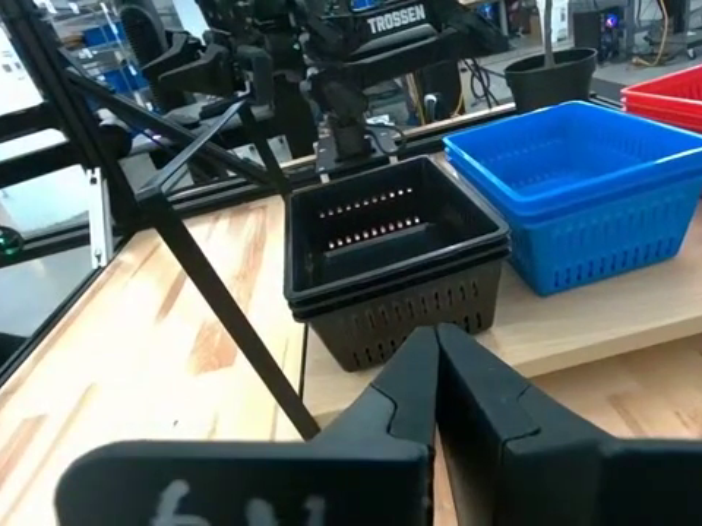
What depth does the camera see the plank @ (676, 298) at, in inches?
9.9
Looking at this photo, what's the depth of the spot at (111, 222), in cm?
76.1
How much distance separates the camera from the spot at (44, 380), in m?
0.413
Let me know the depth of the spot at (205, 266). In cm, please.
20.7
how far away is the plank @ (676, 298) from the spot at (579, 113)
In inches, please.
6.8
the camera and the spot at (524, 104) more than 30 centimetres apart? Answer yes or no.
Yes
